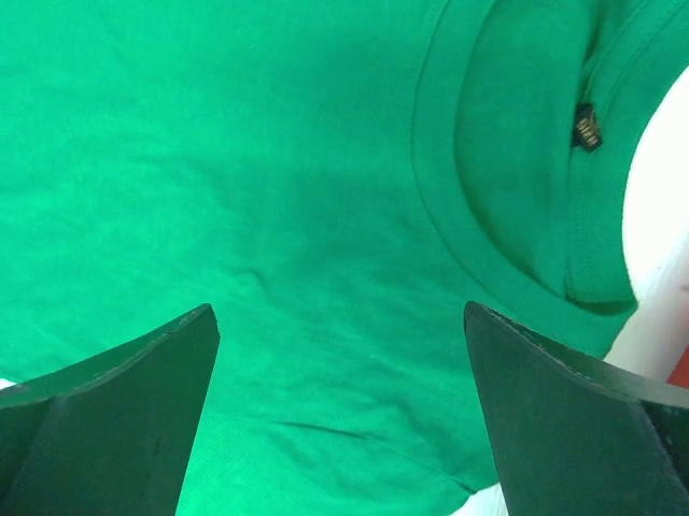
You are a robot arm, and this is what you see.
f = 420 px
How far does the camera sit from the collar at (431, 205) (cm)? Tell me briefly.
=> From the lens, the collar at (431, 205) is about 19.3cm away.
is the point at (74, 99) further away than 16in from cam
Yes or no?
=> no
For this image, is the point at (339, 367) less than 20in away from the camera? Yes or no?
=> yes
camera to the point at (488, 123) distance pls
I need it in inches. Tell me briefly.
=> Looking through the camera, the point at (488, 123) is about 7.0in away.
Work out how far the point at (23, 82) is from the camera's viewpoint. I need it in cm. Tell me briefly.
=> The point at (23, 82) appears at a camera distance of 22.5cm.
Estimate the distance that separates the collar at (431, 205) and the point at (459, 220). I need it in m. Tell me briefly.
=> The distance of the collar at (431, 205) from the point at (459, 220) is about 0.014m.
